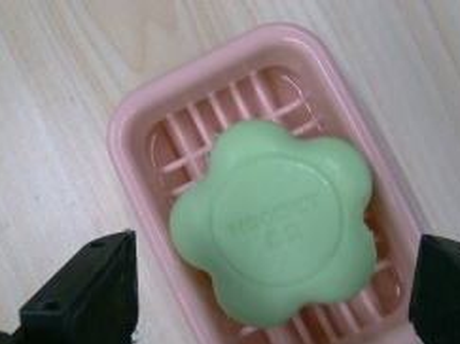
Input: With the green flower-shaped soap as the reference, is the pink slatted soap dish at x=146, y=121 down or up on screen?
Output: up
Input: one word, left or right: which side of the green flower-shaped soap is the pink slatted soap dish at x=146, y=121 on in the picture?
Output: left
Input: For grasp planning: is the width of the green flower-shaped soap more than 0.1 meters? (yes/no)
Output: no
